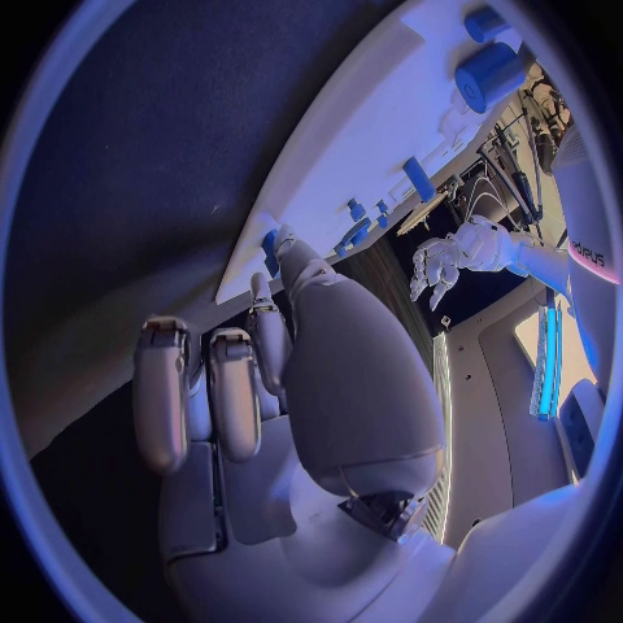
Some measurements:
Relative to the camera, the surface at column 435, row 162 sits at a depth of 19.3 cm.
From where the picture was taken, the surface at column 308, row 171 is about 7.8 cm away.
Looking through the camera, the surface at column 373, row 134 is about 7.3 cm away.
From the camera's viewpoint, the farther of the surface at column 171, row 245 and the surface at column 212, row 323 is the surface at column 212, row 323.
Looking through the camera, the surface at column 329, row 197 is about 11.2 cm away.
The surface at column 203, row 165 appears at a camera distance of 5.8 cm.
